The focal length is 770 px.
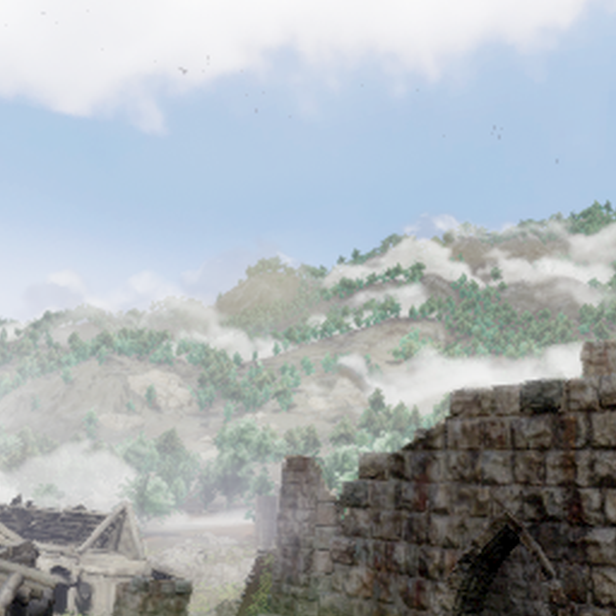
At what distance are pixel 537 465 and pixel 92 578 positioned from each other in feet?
116

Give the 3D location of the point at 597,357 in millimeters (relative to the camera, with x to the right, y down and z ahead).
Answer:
(11597, 2330, 31774)

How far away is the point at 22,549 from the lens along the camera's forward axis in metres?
29.8

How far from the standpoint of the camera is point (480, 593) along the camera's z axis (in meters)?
10.8

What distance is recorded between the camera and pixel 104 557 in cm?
4289

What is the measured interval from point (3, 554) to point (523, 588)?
1766 centimetres

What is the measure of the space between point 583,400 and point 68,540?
145 ft

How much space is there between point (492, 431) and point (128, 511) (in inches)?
1513

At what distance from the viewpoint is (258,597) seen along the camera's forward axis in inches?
1087

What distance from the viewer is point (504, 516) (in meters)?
10.4

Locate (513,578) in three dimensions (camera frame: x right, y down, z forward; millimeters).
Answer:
(5713, 7766, 21218)

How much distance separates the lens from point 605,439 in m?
9.69

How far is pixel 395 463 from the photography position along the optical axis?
39.9 feet

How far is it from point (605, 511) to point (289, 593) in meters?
12.2

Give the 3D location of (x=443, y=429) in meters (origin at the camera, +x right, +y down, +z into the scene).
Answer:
(2.02, 1.95, 11.62)

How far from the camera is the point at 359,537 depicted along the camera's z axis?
486 inches

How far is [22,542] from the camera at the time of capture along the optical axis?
30047 millimetres
